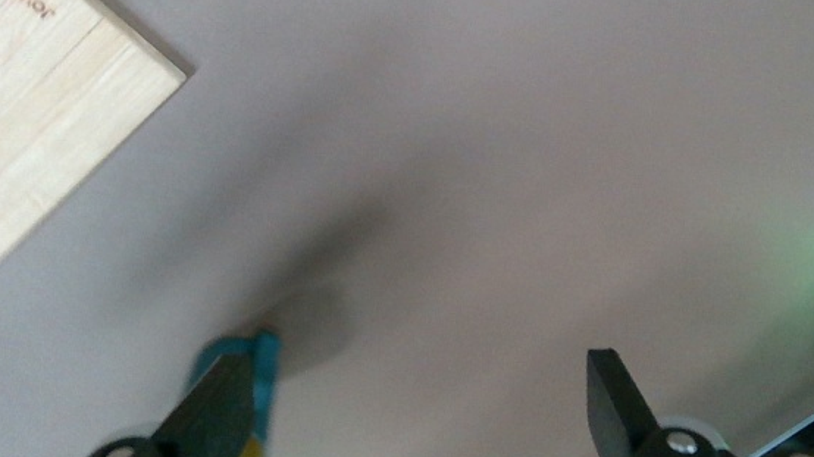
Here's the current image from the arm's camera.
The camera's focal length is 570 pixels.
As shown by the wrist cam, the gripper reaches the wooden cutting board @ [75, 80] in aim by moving up.
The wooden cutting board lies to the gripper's left.
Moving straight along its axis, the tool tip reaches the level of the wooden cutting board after 9 inches.
